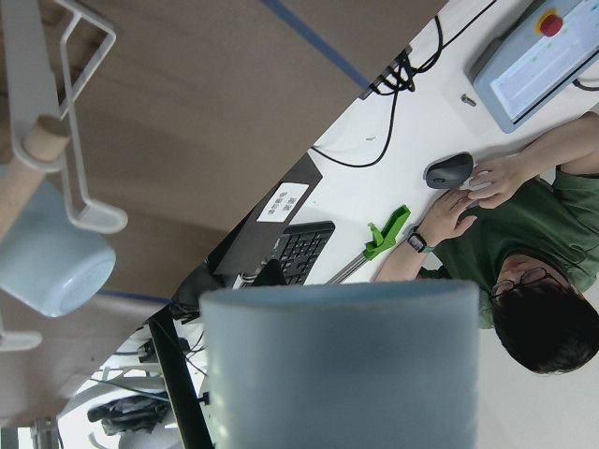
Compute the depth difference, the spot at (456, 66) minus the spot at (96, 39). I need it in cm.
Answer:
34.3 cm
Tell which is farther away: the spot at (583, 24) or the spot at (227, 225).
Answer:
the spot at (583, 24)
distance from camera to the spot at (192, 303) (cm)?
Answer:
77.4 cm
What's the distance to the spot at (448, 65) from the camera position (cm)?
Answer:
64.9 cm
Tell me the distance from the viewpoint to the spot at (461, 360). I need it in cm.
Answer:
12.3 cm
